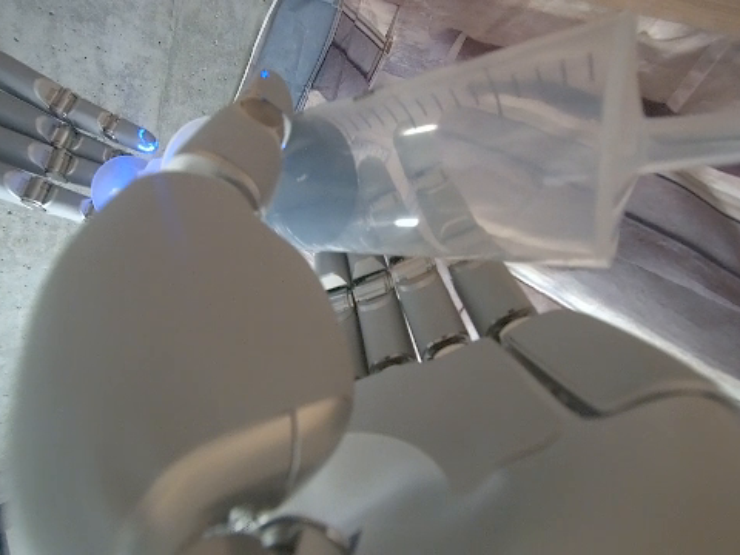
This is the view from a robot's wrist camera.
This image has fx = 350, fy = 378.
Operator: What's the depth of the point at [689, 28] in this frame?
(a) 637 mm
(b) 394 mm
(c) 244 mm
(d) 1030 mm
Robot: b
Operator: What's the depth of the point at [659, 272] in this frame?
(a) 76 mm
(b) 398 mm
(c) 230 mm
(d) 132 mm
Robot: b
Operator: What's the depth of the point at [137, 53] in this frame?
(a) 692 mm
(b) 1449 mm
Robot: a
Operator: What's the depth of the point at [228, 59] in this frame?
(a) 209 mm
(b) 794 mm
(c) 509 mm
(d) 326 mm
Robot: b
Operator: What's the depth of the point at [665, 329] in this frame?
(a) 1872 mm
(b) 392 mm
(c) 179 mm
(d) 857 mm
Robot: b
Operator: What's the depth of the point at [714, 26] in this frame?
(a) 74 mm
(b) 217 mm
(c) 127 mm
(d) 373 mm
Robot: d
